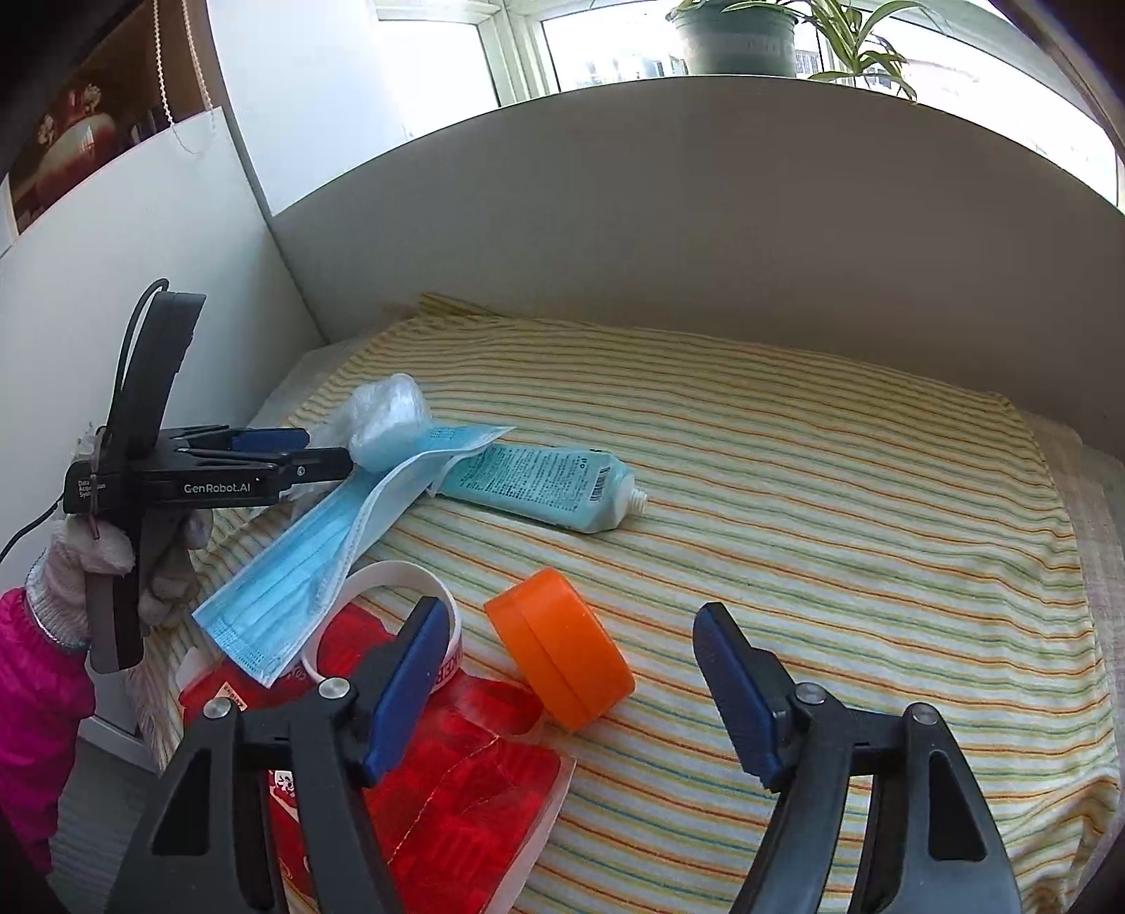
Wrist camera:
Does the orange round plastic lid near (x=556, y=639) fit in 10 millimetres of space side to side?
No.
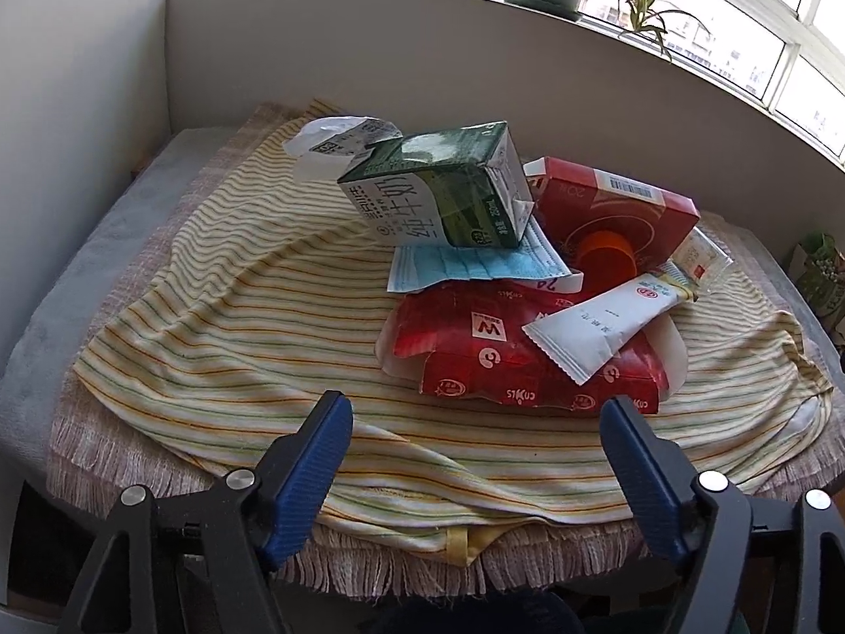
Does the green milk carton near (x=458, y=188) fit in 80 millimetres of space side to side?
Yes.
